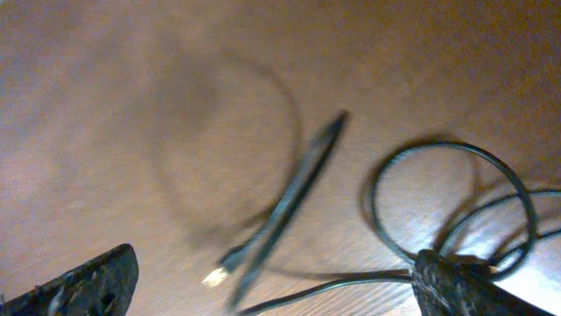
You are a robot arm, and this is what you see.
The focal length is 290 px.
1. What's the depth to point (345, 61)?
Maybe 8.9 in.
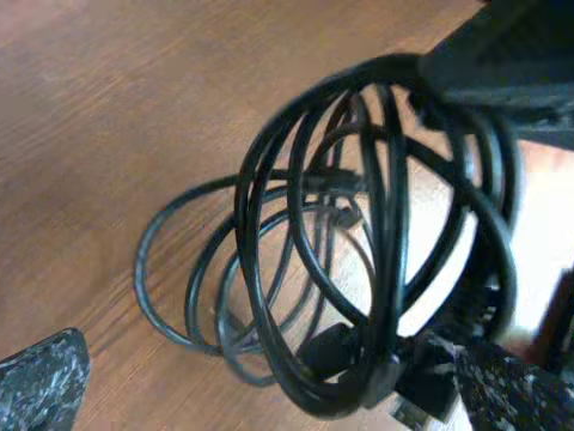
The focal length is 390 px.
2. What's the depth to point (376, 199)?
Maybe 4.3 in.
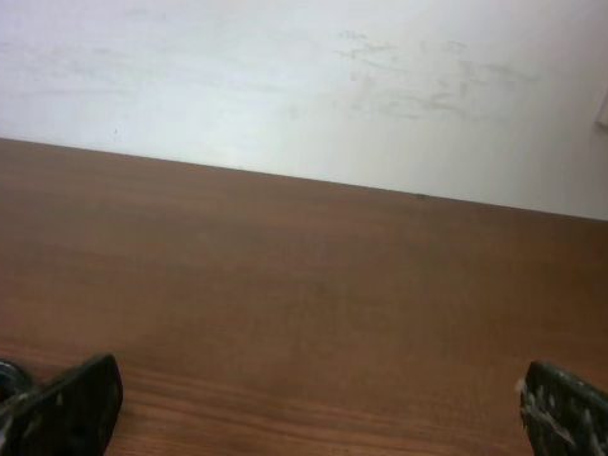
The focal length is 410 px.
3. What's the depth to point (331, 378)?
Maybe 11.9 in.
